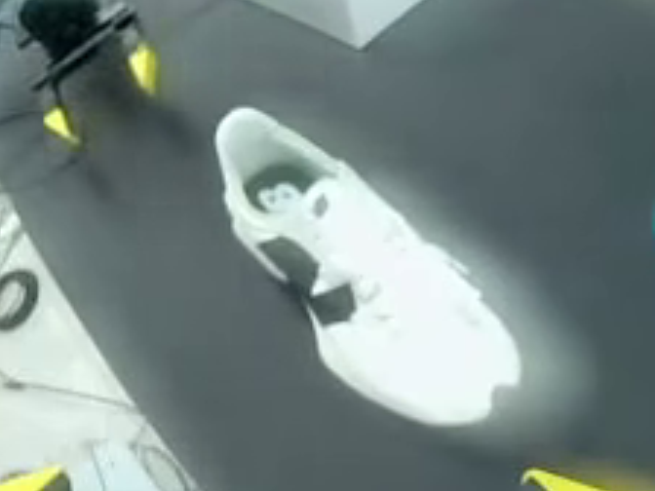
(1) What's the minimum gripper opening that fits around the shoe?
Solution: I'd estimate 9.9 cm.
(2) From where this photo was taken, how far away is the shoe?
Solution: Roughly 40.7 cm from the viewpoint.
